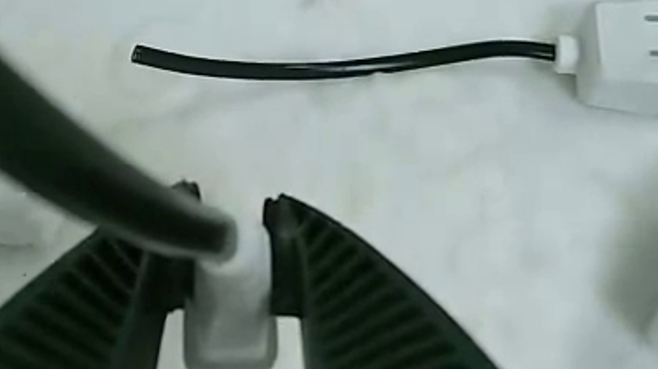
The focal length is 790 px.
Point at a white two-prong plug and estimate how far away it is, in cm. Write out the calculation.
Position in the image: (231, 327)
Opposite edges: (193, 299), (270, 299)
Size in the image = 270 − 193 = 77 px
Actual size ≈ 1.2 cm
Depth = focal length × actual size ÷ size in the image = 790 × 1.2 ÷ 77 = 12.3 cm
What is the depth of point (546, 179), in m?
0.227
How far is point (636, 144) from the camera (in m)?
0.229
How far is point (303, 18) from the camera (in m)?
0.261
